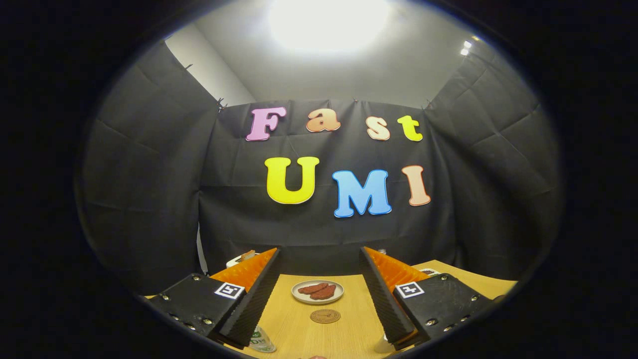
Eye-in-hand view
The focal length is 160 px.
Operator: What's the depth to the small plate @ 317,291? [centimeters] Reply in plain English.
Robot: The camera is 49.1 cm from the small plate @ 317,291.
Operator: Pixel 389,191 is it farther from camera than pixel 405,118? Return a boolean.
Robot: False
Operator: quick q: pixel 322,125 farther from cam than pixel 307,262? Return a boolean.
Robot: True
Operator: Under 50 cm from the camera, pixel 355,103? Return a boolean.
Robot: False
